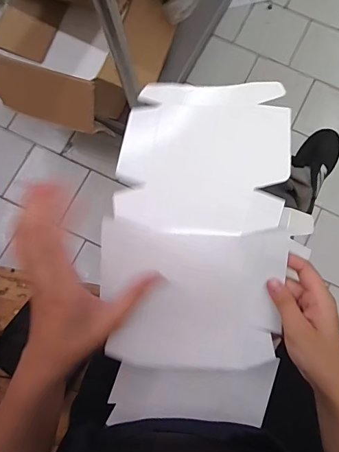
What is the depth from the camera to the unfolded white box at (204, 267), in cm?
41.6
